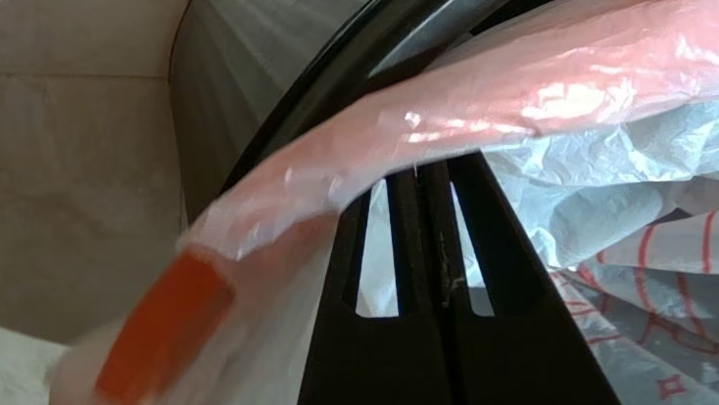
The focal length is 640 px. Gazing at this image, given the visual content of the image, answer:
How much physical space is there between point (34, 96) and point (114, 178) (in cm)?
7.1

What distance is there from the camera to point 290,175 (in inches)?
4.22

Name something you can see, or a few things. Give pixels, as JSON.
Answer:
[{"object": "black bin", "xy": [255, 17]}]

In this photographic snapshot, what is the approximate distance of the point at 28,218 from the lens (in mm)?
402

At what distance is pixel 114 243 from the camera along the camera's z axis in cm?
43.1

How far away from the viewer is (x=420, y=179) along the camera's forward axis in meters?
0.109

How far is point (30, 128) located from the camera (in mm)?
389

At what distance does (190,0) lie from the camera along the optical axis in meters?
0.410

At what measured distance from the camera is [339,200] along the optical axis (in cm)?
10.7

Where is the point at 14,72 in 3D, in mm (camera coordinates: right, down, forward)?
(-211, -79, 376)

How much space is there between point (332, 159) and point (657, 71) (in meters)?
0.058

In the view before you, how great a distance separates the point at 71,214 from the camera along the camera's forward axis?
16.29 inches

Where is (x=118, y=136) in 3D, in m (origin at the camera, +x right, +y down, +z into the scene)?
(-0.160, -0.044, 0.413)
